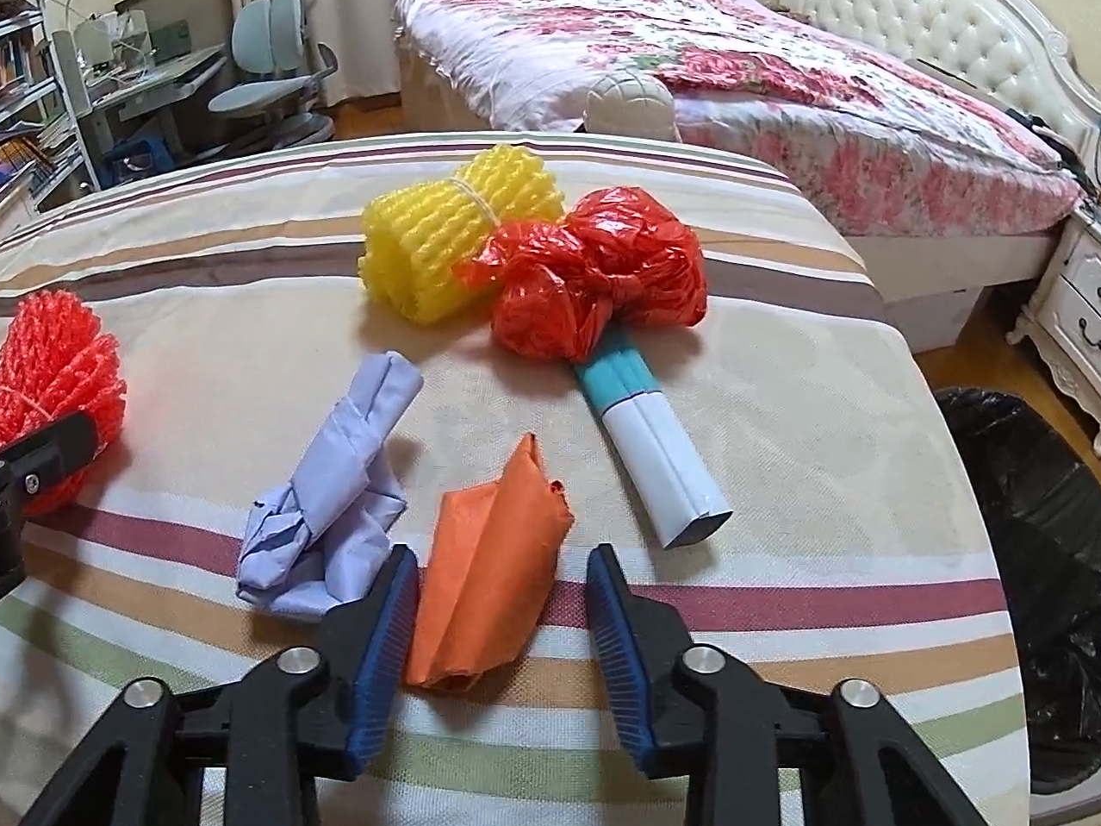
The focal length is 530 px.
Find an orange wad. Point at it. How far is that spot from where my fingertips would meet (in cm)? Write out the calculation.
Where the fingertips would meet: at (508, 576), depth ≈ 12.9 cm
Orange wad: at (494, 572), depth ≈ 10.5 cm
Forward = object depth - fingertip depth = 10.5 - 12.9 = -2.4 cm
Right of the fingertips ≈ -0.3 cm
Down from the fingertips ≈ -0.8 cm
Distance = √(forward² + right² + down²) = √((-2.4)² + (-0.3)² + (-0.8)²) = 2.5 cm
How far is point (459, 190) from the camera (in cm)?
17.0
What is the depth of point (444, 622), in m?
0.106
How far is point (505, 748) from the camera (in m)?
0.098
